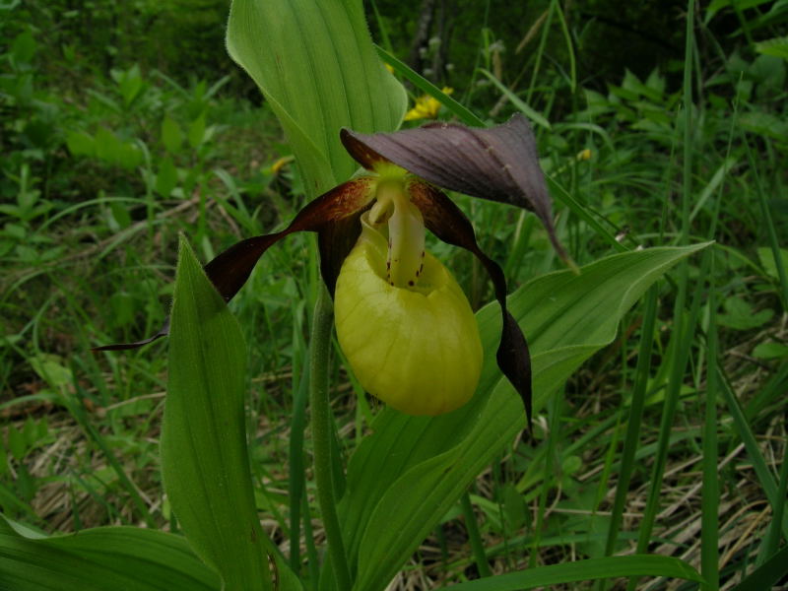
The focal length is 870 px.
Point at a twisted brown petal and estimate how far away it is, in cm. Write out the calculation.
Position in the image: (307, 219)
Opposite edges: (93, 349), (372, 195)
Span in pixels = sqrt((372 - 93)^2 + (349 - 195)^2) = 319 px
Actual span ≈ 6.6 cm
Distance = focal length * actual span / span in pixels = 870 * 6.6 / 319 = 18.0 cm
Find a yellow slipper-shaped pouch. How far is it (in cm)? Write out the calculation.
Position in the image: (407, 331)
Opposite edges: (354, 248), (456, 408)
Span in pixels = sqrt((456 - 354)^2 + (408 - 248)^2) = 190 px
Actual span ≈ 3.5 cm
Distance = focal length * actual span / span in pixels = 870 * 3.5 / 190 = 16.0 cm
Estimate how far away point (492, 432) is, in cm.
17.4
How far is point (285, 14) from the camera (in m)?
0.173
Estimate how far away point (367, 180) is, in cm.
18.1
